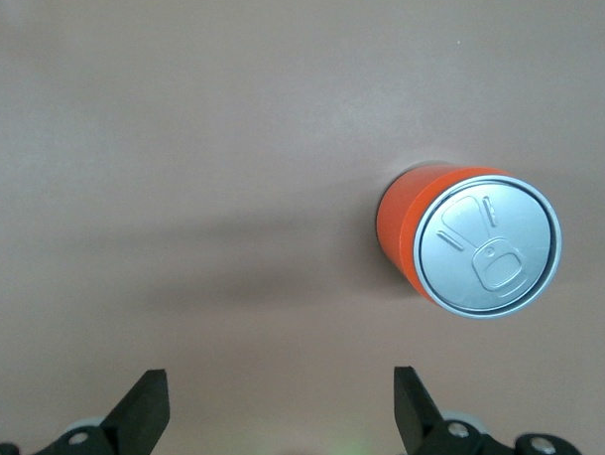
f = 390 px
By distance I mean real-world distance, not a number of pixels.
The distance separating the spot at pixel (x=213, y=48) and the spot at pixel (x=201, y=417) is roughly 25.0 inches.
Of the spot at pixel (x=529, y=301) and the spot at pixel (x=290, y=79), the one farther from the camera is the spot at pixel (x=290, y=79).
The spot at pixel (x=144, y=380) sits 9.1 inches from the camera.
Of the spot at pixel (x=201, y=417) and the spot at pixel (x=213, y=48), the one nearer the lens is the spot at pixel (x=213, y=48).
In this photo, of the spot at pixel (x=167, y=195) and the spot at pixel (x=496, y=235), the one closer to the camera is the spot at pixel (x=496, y=235).
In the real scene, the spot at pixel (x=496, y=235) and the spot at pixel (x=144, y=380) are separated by 14.8 inches, point to point.
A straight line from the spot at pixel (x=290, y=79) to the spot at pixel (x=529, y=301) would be 17.6 inches long.
